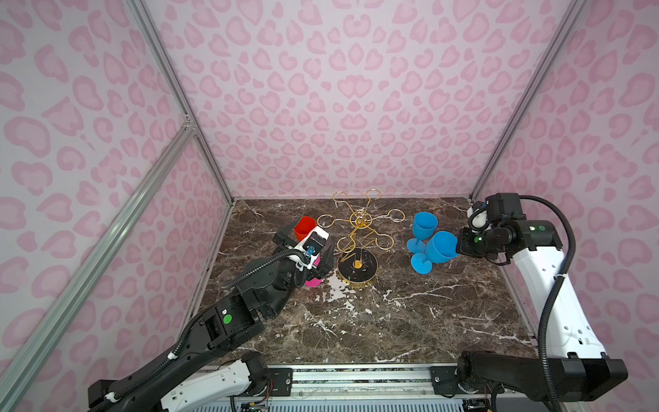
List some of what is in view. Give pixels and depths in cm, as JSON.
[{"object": "pink plastic wine glass", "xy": [314, 282], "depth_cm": 95.1}, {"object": "gold wire glass rack", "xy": [356, 264], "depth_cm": 96.7}, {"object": "aluminium base rail", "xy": [313, 389], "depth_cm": 73.9}]
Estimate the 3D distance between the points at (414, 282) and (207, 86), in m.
1.003
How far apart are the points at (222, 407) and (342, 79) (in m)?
1.065
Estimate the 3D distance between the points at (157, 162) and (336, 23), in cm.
68.0
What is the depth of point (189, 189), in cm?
97.1
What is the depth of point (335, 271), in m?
0.980
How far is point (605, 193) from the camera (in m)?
0.671
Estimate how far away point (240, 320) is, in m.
0.437
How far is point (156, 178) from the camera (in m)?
0.742
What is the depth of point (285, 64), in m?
0.835
